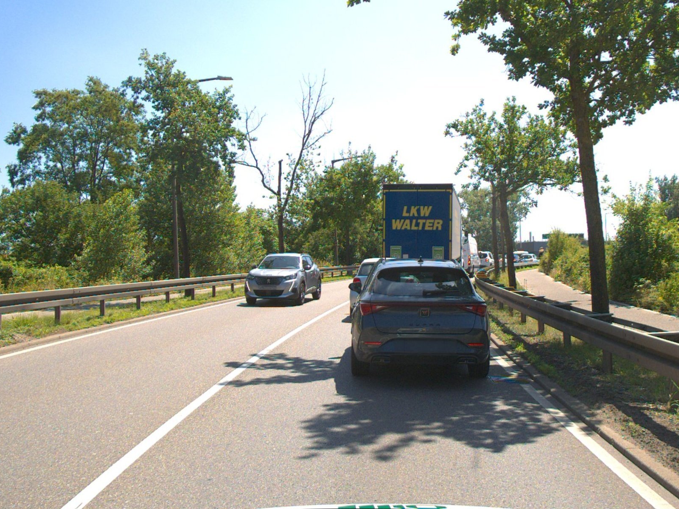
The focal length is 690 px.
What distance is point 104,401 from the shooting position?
23.6 feet

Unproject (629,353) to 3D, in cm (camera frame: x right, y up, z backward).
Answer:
(282, -92, -660)

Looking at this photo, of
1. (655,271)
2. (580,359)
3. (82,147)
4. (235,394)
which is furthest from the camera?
(82,147)

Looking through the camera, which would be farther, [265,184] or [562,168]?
[265,184]

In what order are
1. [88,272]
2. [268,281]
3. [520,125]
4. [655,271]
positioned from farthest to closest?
[88,272], [520,125], [268,281], [655,271]

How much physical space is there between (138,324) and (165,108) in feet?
33.8

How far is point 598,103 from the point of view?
38.0ft

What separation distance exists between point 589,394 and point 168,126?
18.9 meters

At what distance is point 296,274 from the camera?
21.5 m

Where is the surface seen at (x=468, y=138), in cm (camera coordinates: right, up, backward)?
(386, 329, -2034)

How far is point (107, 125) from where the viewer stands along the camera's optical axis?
158 feet

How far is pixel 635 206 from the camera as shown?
19044mm

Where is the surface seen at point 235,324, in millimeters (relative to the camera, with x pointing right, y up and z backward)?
(-2257, -1454, -15008)

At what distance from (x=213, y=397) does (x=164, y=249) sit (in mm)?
37088

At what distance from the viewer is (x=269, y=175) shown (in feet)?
114

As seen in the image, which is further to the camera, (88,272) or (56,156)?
(56,156)

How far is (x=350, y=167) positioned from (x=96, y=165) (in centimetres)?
1770

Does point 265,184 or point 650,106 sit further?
point 265,184

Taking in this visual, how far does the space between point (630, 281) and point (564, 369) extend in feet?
38.8

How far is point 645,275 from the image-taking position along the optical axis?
19.1 metres

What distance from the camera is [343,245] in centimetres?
5845

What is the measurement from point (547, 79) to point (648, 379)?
4.66m

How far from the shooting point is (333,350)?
1097 centimetres
